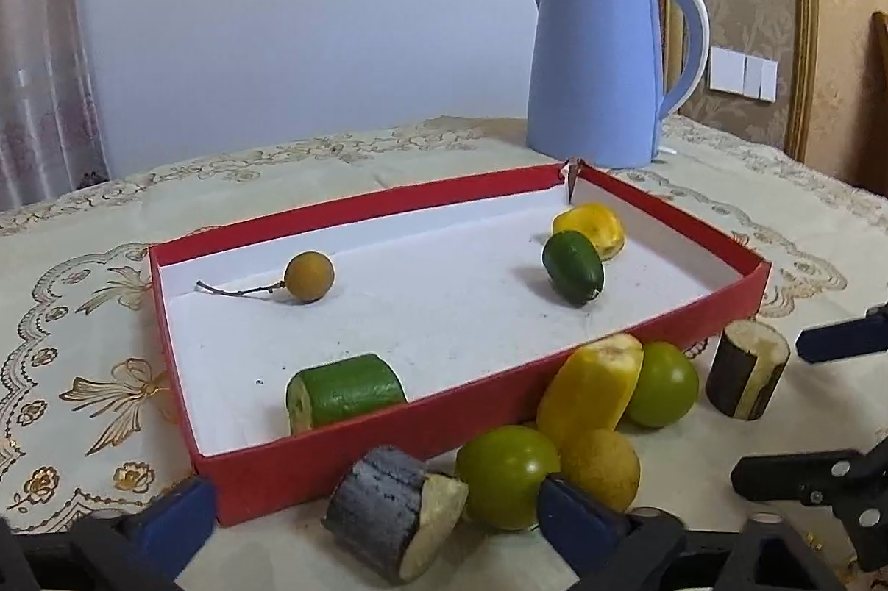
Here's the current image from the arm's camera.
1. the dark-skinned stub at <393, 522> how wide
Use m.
Roughly 0.036 metres
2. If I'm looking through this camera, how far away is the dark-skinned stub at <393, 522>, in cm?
Roughly 14.6 centimetres
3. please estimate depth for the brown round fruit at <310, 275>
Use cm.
Roughly 28.6 centimetres
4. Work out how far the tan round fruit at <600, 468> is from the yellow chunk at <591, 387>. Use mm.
Roughly 29 millimetres
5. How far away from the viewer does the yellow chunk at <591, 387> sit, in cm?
Roughly 17.8 centimetres
